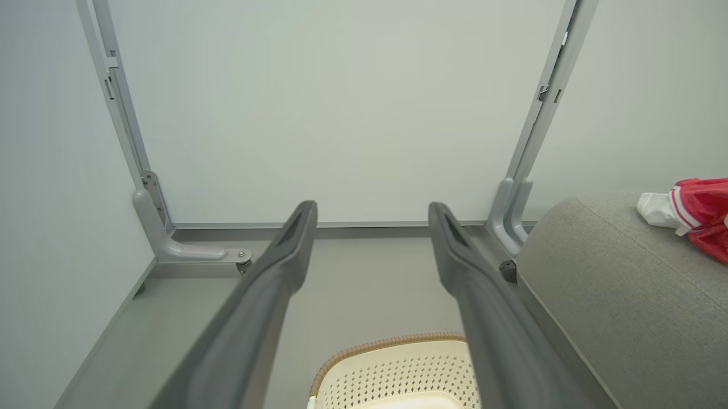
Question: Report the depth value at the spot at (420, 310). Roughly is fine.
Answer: Roughly 67 cm.

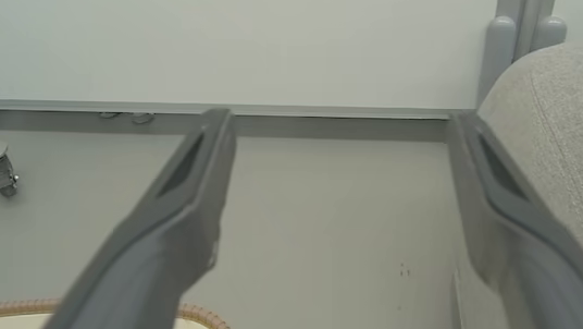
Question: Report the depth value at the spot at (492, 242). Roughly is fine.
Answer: Roughly 8 cm.

